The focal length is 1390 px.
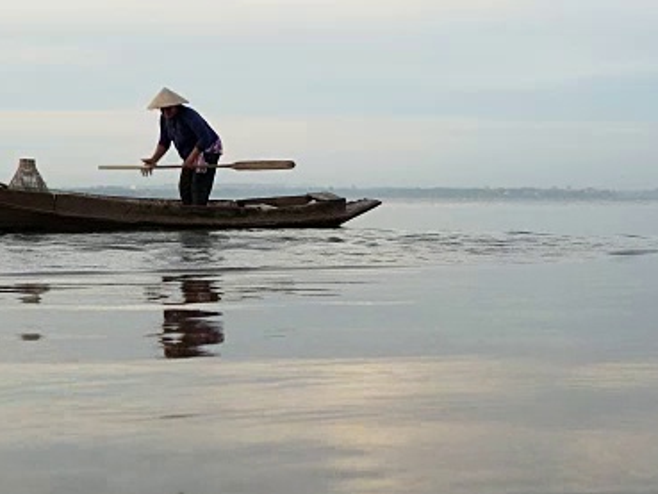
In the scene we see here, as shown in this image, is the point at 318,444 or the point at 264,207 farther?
the point at 264,207

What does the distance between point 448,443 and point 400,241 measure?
18.3 metres

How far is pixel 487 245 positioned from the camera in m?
22.6

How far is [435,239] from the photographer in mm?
23869

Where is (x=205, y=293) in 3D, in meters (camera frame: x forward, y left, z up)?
(12.07, 1.07, -0.40)

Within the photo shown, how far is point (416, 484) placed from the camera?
423 cm

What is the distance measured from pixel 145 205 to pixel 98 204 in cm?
82

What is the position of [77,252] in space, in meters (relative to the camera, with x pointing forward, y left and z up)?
(18.76, 3.40, -0.07)

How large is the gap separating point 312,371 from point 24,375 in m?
1.42

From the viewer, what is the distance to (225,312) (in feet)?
33.2

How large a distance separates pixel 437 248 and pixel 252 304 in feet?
33.9

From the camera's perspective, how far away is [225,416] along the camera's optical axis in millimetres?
5455

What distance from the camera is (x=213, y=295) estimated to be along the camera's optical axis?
1186cm

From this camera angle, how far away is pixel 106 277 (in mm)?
14313

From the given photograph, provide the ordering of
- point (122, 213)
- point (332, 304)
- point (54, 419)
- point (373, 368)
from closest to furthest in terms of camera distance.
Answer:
point (54, 419)
point (373, 368)
point (332, 304)
point (122, 213)

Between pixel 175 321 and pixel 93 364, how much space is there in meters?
2.33

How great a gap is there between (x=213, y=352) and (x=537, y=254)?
42.2 feet

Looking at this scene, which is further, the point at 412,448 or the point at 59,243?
the point at 59,243

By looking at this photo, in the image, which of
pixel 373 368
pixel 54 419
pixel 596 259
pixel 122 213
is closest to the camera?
pixel 54 419

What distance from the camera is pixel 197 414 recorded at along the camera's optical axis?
216 inches

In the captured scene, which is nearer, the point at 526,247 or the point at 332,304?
the point at 332,304

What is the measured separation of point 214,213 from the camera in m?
23.8

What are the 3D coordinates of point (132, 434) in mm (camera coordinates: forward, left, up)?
(5029, 712, -680)
